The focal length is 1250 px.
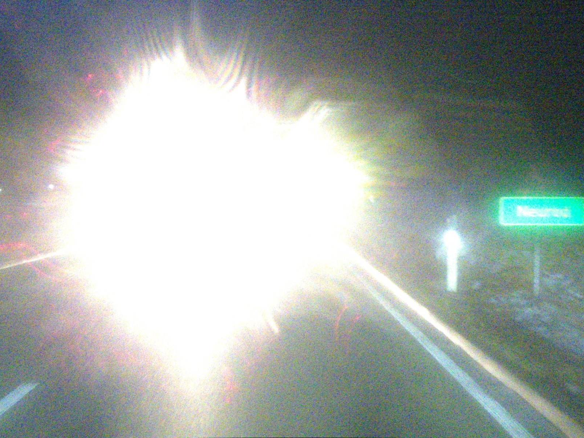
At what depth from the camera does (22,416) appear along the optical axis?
8.57 m

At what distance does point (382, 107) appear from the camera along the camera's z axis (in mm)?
66173

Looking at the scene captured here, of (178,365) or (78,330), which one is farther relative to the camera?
(78,330)

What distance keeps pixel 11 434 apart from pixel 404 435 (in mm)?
2455

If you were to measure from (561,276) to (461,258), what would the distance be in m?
2.01

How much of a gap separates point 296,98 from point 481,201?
51134 mm

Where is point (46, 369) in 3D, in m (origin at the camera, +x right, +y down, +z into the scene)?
(-2.08, 1.27, 10.64)

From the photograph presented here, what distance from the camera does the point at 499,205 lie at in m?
15.6

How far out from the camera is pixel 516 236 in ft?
51.1

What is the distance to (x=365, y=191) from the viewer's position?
66406mm

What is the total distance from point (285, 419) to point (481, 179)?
793 cm

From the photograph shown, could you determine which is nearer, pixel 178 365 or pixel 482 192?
pixel 178 365

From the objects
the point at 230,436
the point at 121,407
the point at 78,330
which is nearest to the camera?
the point at 230,436

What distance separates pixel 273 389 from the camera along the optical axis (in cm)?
967

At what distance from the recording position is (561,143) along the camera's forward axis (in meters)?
15.5

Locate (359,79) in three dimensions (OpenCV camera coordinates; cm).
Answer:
(355, -734, 6607)

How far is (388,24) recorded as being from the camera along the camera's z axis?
6524 centimetres

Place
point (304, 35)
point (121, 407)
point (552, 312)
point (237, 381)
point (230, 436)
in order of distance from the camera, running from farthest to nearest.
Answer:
point (304, 35)
point (552, 312)
point (237, 381)
point (121, 407)
point (230, 436)

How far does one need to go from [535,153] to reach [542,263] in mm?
1354

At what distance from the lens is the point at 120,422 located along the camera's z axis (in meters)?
8.47

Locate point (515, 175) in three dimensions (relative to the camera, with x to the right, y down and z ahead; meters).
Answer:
(2.78, -0.54, 15.54)

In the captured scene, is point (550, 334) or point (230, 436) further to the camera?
point (550, 334)

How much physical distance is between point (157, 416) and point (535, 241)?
8154 mm
